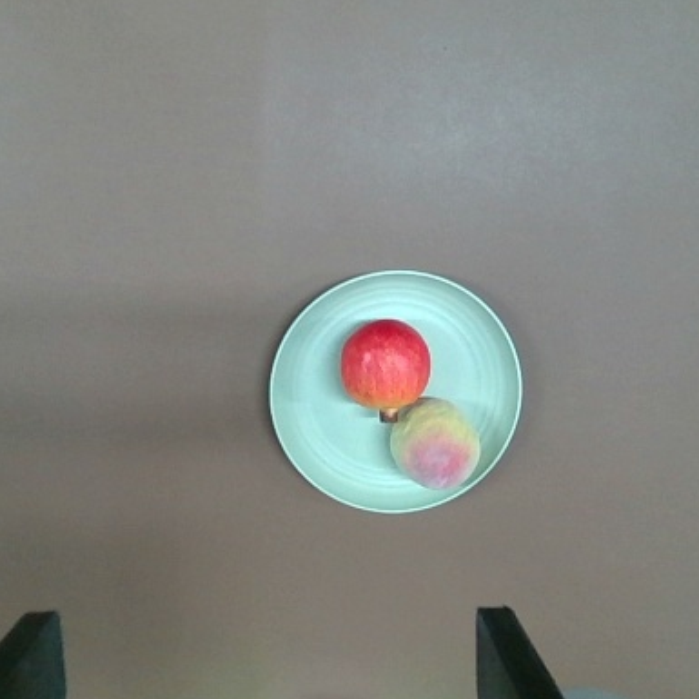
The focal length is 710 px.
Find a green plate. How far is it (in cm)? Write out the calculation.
Location: (334, 440)
Opposite edges: (269, 392), (520, 392)
Size in pixels = 520 − 269 = 251 px
Real size ≈ 22.9 cm
Distance = focal length × real size / size in pixels = 710 × 22.9 / 251 = 64.8 cm
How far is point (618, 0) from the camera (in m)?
0.574
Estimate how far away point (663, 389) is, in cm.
64.7
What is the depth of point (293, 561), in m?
0.697
